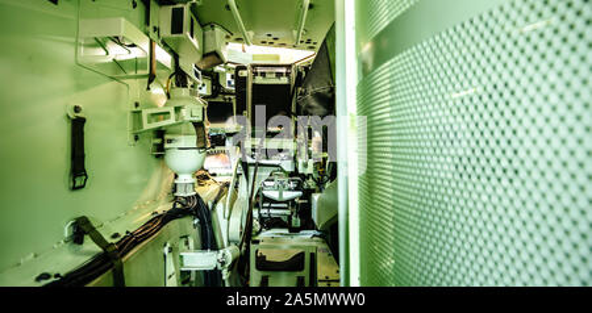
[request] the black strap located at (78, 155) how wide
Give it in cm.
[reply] 3.8 cm.
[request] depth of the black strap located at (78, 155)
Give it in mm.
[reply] 828 mm.
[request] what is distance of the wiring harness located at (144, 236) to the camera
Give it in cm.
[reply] 97.7 cm.
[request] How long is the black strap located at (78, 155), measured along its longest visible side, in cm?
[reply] 22.5 cm.
